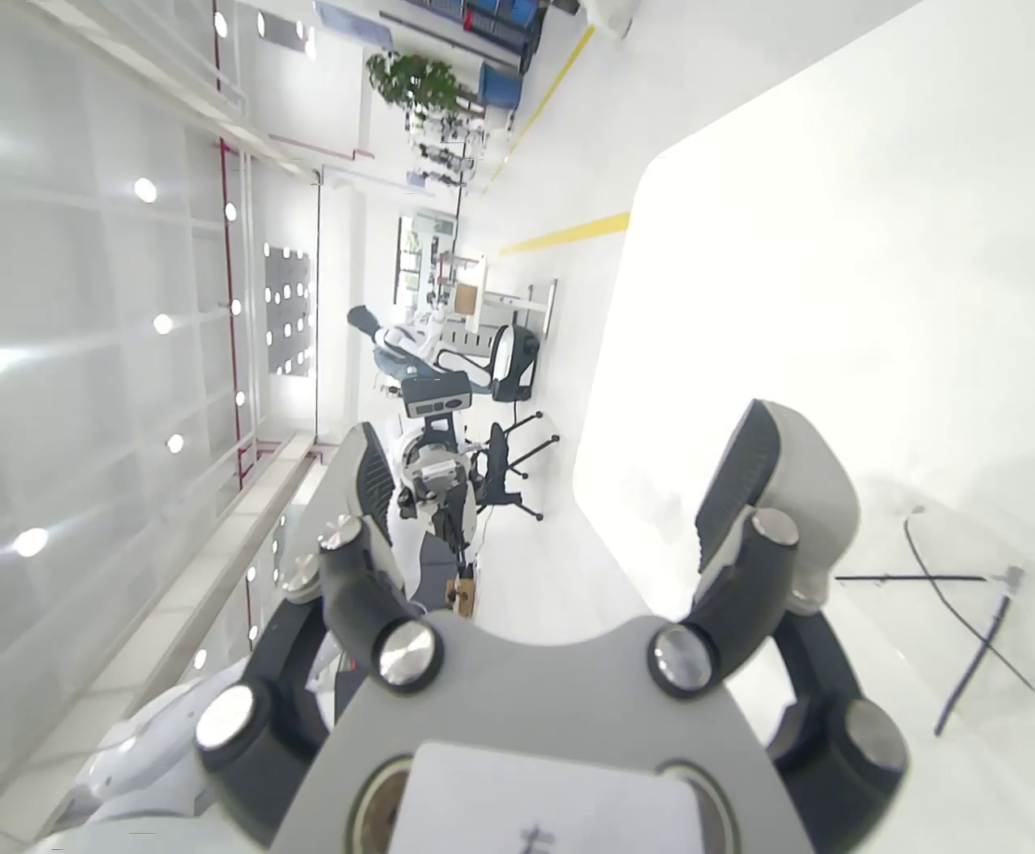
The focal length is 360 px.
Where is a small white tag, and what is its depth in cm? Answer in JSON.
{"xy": [469, 799], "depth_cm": 4.6}
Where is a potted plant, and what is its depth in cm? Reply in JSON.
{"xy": [411, 81], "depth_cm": 454.4}
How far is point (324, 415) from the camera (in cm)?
657.6
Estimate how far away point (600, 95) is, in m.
2.418
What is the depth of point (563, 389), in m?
2.548
